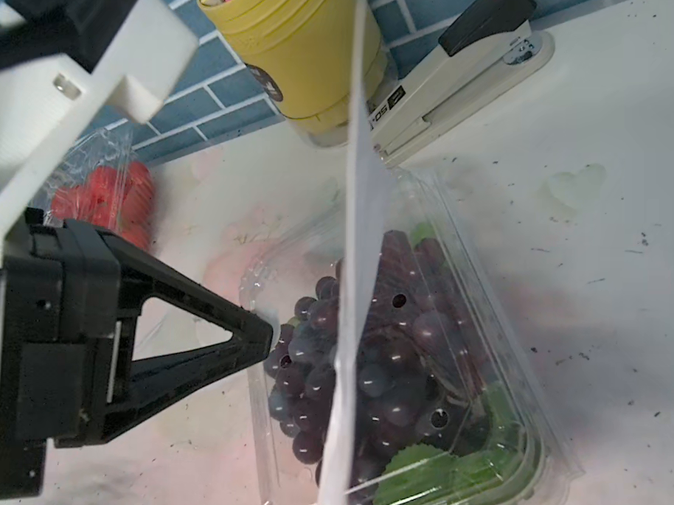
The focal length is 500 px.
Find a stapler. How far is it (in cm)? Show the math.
Pixel: (487, 51)
Edge pixels: (434, 48), (486, 104)
Size in the image = sqrt((486 - 434)^2 + (104 - 48)^2) = 76 px
Physical size ≈ 5.9 cm
Distance = focal length * physical size / size in the image = 500 * 5.9 / 76 = 38.8 cm
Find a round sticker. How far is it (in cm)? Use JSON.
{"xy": [261, 77], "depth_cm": 42.8}
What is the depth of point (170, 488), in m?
0.417
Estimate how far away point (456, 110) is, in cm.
40.6
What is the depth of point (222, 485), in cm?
38.9
